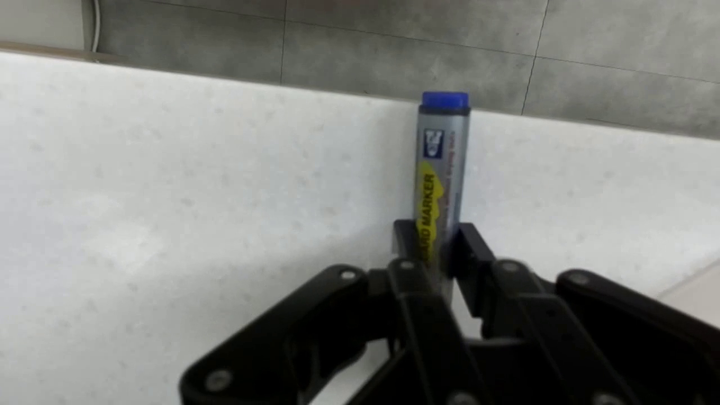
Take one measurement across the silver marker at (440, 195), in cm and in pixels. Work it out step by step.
Actual span: about 1.7 cm
Edge pixels: (415, 194), (461, 197)
Apparent span = sqrt((461 - 415)^2 + (197 - 194)^2) = 46 px
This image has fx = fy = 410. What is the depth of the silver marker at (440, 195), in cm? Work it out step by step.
Depth = focal length * actual span / apparent span = 410 * 1.7 / 46 = 15.2 cm
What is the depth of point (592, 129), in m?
0.166
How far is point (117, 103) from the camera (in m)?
0.156
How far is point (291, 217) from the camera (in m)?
0.172
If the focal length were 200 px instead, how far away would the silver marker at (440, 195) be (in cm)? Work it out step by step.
Depth = focal length * actual span / apparent span = 200 * 1.7 / 46 = 7.4 cm
